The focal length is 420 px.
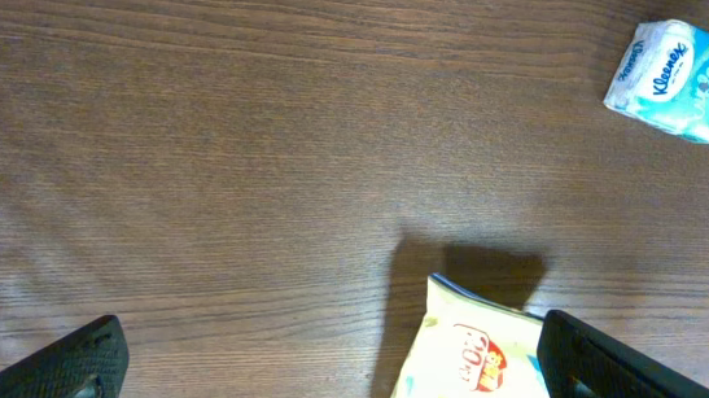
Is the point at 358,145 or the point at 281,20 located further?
the point at 358,145

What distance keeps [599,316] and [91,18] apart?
375 mm

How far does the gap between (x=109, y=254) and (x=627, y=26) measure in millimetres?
337

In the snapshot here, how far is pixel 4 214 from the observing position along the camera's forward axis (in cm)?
21.1

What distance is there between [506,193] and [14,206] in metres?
0.28

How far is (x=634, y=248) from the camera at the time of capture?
0.31 meters

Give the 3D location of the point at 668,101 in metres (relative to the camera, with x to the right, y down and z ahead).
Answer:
(0.184, -0.057, 0.252)

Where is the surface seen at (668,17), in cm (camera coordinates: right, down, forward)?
(19.6, -11.4, 26.7)

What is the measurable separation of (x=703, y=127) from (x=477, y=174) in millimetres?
139

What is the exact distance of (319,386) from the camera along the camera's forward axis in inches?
11.03

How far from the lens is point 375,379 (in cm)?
28.8

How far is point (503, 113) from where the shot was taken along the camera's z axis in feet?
0.85

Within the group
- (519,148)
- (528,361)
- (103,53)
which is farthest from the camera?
(519,148)

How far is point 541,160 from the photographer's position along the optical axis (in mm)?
273

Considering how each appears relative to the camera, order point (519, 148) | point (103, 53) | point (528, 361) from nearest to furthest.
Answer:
point (103, 53) < point (528, 361) < point (519, 148)

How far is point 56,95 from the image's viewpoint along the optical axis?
0.20m

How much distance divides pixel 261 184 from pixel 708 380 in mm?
395

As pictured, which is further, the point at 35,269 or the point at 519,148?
the point at 519,148

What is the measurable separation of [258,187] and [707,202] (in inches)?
12.48

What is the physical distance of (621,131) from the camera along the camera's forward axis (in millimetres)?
281

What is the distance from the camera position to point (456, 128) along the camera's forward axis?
25.5cm

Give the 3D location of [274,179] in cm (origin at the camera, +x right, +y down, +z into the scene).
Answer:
(-4.6, -1.1, 23.8)

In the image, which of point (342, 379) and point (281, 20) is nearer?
point (281, 20)
